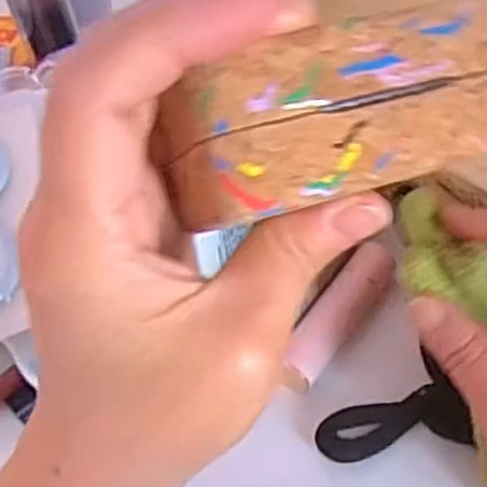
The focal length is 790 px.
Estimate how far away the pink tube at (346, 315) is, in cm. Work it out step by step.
Edges: (390, 250), (284, 382)
True span ≈ 7.8 cm
Apparent span = √((390 - 284)² + (382 - 250)²) = 169 px
Distance from the camera = focal length × true span / apparent span = 790 × 7.8 / 169 = 36.5 cm
